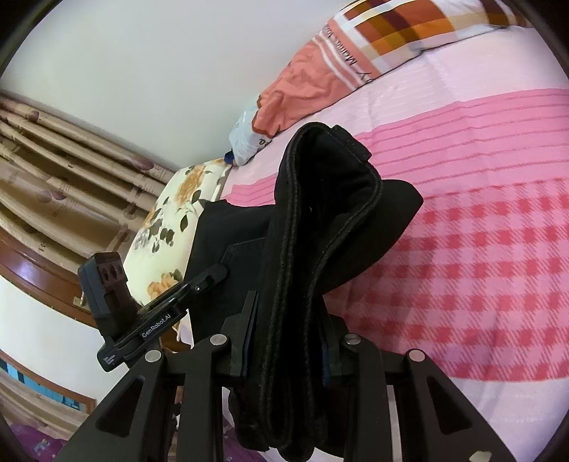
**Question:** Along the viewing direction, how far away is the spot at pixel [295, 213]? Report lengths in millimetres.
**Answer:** 89mm

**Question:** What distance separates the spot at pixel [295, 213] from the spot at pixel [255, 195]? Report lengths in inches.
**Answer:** 16.3in

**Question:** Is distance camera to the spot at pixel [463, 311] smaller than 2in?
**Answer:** no

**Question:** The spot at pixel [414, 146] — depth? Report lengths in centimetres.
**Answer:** 20.4cm

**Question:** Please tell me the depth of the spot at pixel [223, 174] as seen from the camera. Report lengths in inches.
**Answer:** 27.2in

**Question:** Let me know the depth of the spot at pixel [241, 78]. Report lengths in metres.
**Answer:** 0.503m

